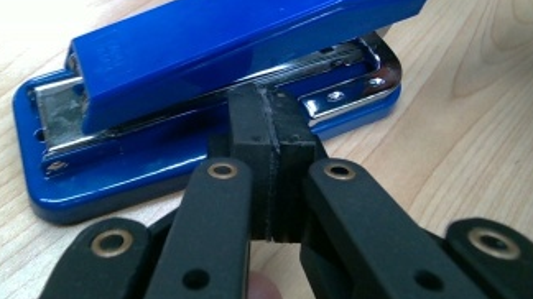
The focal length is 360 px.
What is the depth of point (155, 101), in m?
0.094
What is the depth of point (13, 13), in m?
0.146
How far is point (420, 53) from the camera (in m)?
0.159
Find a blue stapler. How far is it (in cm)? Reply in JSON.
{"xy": [119, 115], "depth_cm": 9.3}
